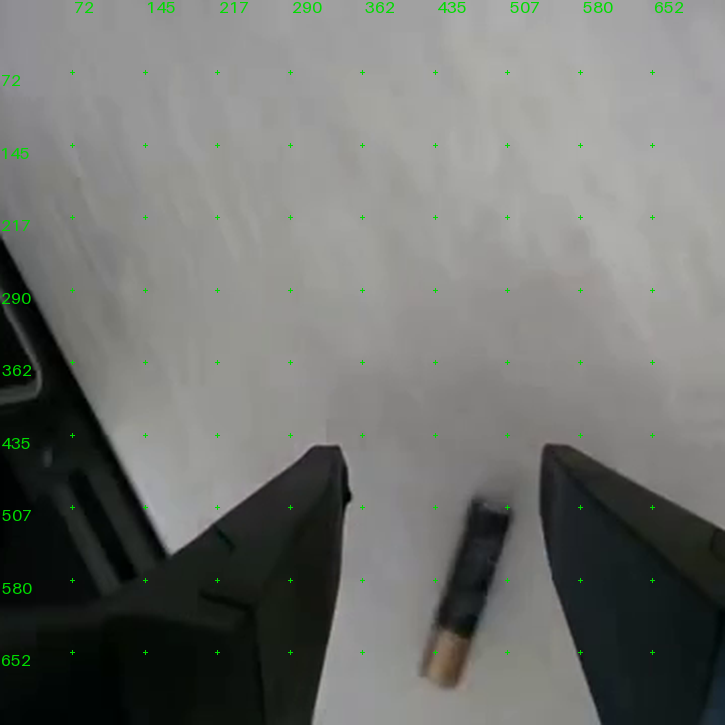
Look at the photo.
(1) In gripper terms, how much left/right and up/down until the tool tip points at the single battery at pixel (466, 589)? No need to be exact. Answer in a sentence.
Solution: Before approaching the single battery at pixel (466, 589), the arm must first move 1 cm to the right and 5 cm down.
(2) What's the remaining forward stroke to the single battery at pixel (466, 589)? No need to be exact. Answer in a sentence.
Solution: For the fingertips to be even with the single battery at pixel (466, 589), the arm must advance 3 cm.
